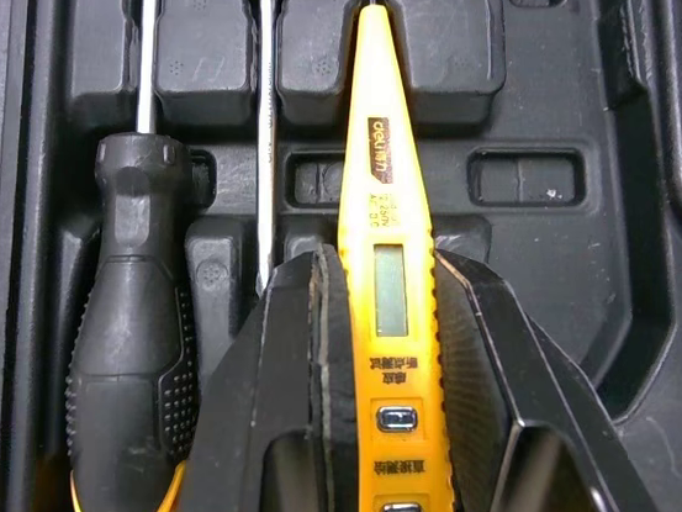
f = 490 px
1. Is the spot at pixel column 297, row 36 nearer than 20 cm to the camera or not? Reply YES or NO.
YES
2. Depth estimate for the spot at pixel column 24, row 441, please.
10 cm
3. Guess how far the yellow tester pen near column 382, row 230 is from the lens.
9 cm
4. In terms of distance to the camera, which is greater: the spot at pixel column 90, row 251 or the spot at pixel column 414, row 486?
the spot at pixel column 90, row 251
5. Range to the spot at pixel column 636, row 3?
10 cm
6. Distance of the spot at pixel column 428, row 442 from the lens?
8 cm
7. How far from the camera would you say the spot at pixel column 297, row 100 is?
11 cm
